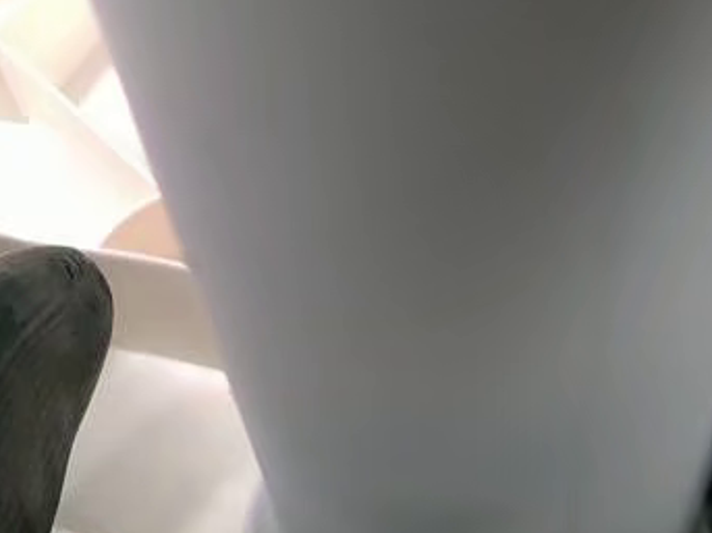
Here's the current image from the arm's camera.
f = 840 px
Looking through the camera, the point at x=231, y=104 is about 0.055 meters away.
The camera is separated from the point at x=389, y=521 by 0.064 meters.
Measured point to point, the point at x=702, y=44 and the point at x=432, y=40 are 0.022 meters apart.
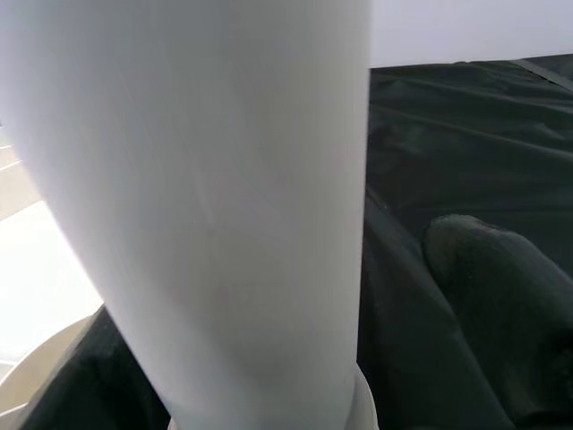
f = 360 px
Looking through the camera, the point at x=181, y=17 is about 0.040 meters away.
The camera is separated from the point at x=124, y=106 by 0.044 meters.
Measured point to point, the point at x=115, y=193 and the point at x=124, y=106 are 0.012 meters apart.
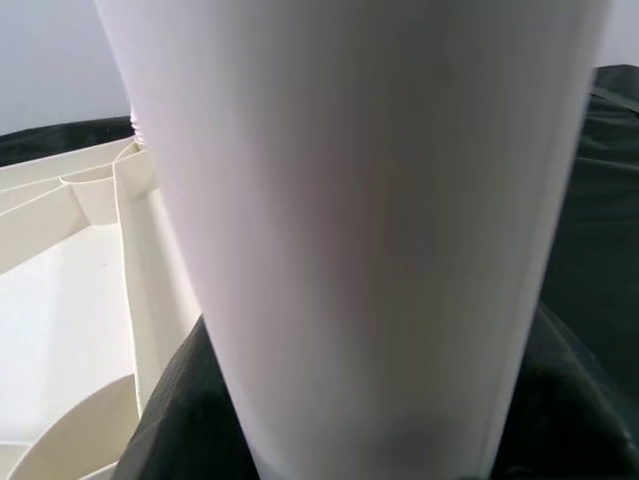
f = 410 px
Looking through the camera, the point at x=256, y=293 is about 0.060 meters away.
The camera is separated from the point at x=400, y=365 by 0.064 meters.
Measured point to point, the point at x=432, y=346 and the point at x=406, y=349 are 0.004 meters apart.
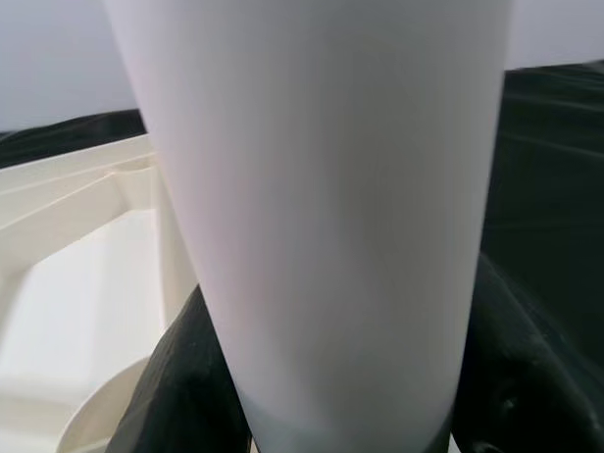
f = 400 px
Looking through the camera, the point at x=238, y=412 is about 0.064 meters away.
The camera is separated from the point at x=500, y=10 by 0.047 meters.
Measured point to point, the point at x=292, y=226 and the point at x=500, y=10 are 0.038 meters apart.
